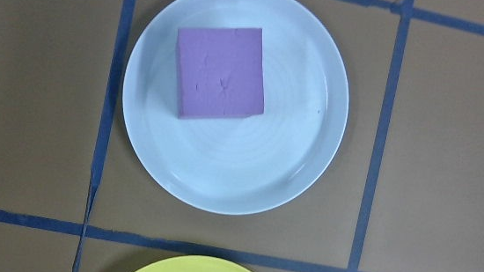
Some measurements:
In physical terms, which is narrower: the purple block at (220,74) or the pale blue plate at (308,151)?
purple block

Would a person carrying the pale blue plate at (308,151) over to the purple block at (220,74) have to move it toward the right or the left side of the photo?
left

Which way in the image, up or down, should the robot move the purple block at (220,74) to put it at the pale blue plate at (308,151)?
down

